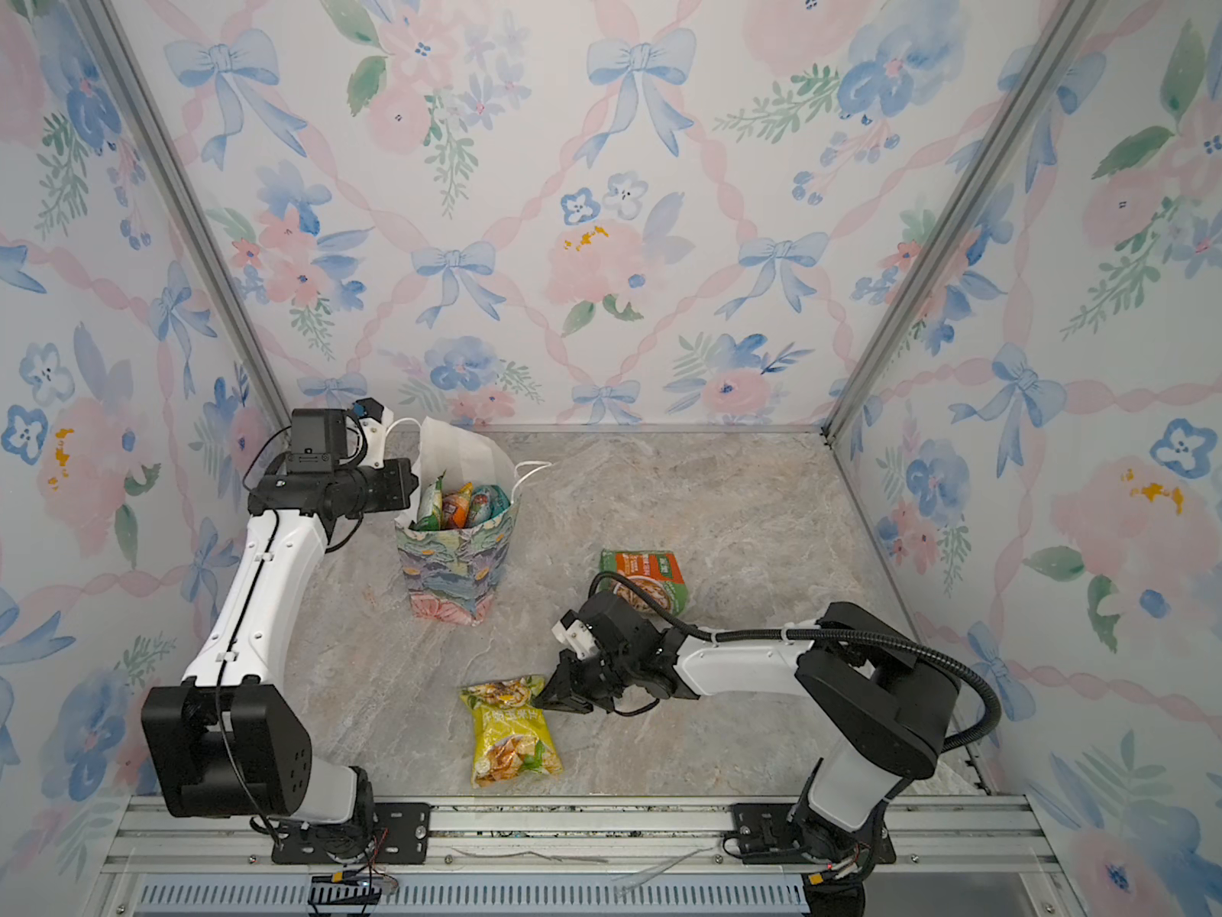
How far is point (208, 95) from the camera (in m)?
0.787
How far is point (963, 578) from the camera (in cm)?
90.5
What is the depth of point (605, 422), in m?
1.265
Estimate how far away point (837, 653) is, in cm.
52.2
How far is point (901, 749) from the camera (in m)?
0.461
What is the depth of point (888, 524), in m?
1.088
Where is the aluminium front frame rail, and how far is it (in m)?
(961, 836), 0.771 m
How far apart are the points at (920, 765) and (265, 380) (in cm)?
115.9
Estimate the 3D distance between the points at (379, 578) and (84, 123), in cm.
73.5
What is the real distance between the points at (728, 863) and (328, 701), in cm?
60.1
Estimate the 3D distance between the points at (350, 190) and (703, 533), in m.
0.837
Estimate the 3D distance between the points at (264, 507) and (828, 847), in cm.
71.5
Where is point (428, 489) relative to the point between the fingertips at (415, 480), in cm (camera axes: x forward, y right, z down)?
5.6, 0.8, 1.3
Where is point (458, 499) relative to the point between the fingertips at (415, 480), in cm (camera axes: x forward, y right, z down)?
7.4, 5.3, 2.9
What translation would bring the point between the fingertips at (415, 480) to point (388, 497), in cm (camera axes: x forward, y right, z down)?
-10.1, -1.5, 2.4
